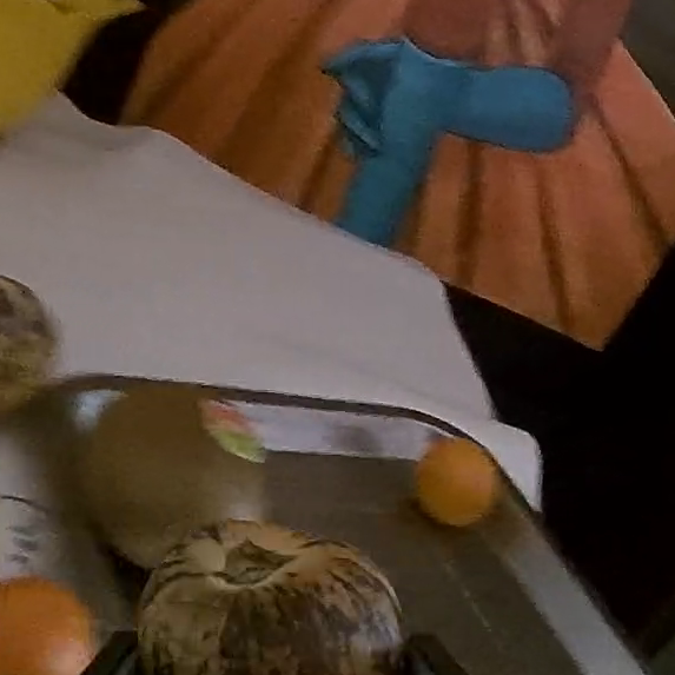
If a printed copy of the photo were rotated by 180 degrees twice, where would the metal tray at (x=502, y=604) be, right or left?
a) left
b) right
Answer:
b
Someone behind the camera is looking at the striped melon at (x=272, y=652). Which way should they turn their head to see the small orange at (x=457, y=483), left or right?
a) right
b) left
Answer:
a
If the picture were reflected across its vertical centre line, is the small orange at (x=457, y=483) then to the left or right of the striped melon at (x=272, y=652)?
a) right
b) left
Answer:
b
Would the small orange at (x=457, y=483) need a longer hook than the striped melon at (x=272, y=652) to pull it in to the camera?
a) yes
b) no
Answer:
a
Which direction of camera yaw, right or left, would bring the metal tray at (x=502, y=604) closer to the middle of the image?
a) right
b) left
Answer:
a
